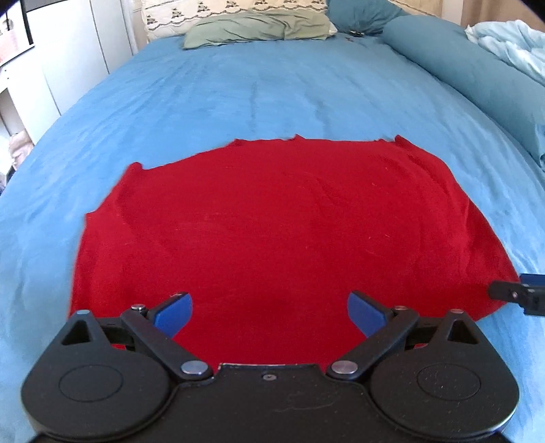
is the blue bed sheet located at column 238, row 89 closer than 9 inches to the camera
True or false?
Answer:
False.
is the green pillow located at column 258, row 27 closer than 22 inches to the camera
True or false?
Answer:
False.
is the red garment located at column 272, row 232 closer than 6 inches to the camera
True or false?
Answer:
False.
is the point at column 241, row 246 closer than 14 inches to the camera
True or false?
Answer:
True.
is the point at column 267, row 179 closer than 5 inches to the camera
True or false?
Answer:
False.
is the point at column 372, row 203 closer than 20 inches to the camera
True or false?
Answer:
True.
